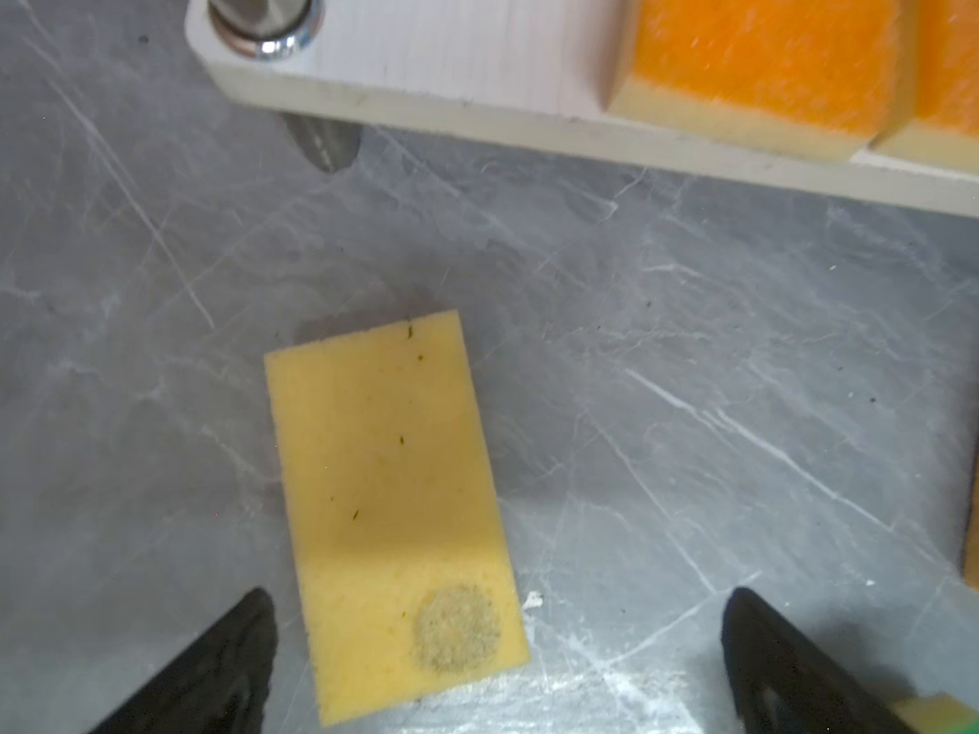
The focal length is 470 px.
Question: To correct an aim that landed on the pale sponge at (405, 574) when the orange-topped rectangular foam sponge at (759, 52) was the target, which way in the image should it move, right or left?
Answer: Right

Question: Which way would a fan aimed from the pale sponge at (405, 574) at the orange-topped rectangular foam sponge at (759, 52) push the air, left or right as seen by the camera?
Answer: Right

